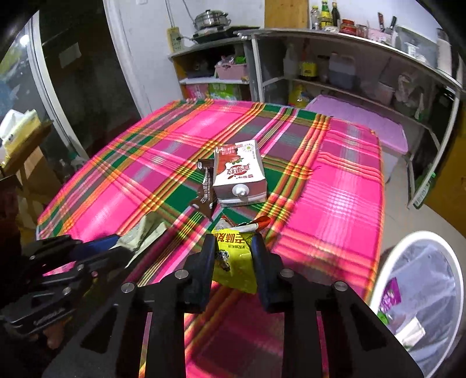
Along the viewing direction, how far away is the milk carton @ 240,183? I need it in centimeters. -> Approx. 16.8 centimeters
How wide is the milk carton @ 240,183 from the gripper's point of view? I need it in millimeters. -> Approx. 49 millimeters
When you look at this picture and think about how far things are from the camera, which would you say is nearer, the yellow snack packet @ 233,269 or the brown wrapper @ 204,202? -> The yellow snack packet
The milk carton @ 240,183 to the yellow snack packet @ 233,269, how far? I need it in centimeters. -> Approx. 8.2 centimeters
